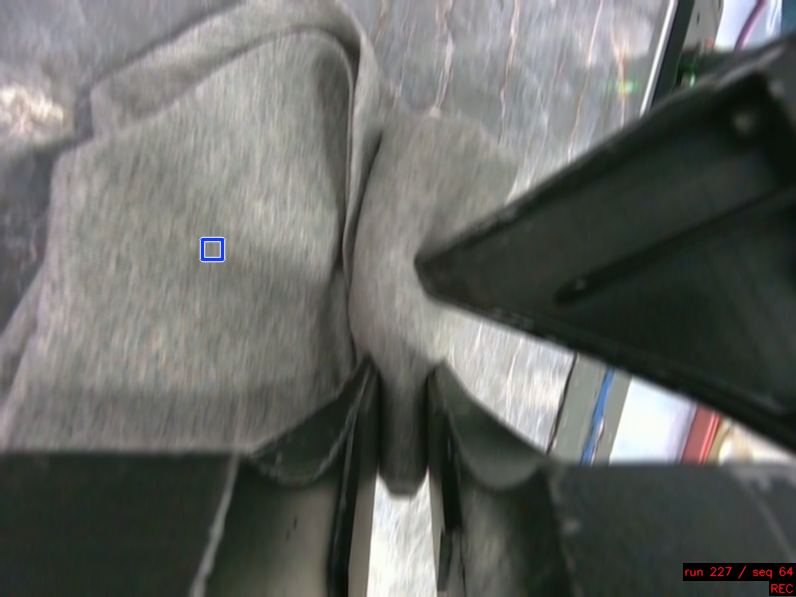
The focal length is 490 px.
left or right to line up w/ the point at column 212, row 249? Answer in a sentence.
Relative to my fingers, the point at column 212, row 249 is on my left.
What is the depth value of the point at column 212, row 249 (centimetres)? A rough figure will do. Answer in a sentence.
The point at column 212, row 249 sits 11 cm from the camera.
